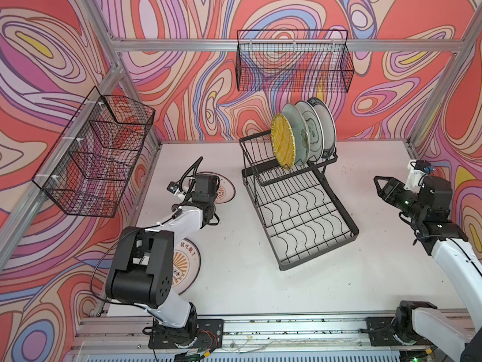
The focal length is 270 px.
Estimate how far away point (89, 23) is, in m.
0.826
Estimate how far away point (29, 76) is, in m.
0.609
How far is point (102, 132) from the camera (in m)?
0.780
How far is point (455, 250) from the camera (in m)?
0.534
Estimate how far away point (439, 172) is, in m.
1.077
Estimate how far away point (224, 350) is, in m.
0.730
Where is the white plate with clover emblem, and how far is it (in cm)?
(316, 147), 84.8 cm
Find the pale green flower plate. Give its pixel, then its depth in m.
(295, 118), 0.825 m
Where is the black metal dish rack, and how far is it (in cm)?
(311, 217), 96.5 cm
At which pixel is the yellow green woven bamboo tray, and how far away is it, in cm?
(282, 139), 86.7 cm
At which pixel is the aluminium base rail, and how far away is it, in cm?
(366, 344), 74.7 cm
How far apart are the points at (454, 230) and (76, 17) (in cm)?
113.6
